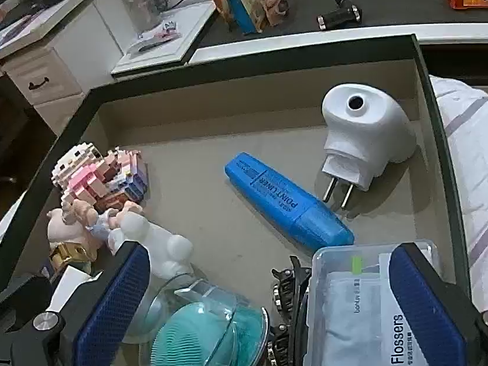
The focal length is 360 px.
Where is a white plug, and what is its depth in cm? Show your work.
Pixel: (362, 133)
Edges: (369, 86), (369, 186)
Span in the image = 186 − 86 = 100 px
Real span ≈ 5.6 cm
Depth = focal length × real span ÷ span in the image = 360 × 5.6 ÷ 100 = 20.2 cm
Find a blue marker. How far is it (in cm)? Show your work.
Pixel: (286, 199)
Edges: (271, 224), (303, 189)
Span in the image = √((303 − 271)² + (224 − 189)²) = 47 px
Real span ≈ 2.8 cm
Depth = focal length × real span ÷ span in the image = 360 × 2.8 ÷ 47 = 21.4 cm
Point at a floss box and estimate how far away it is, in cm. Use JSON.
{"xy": [371, 344], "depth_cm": 12.7}
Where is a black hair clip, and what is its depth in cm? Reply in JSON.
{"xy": [283, 337], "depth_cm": 15.7}
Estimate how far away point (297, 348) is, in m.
0.148
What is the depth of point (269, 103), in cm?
28.0
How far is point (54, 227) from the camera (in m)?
0.215
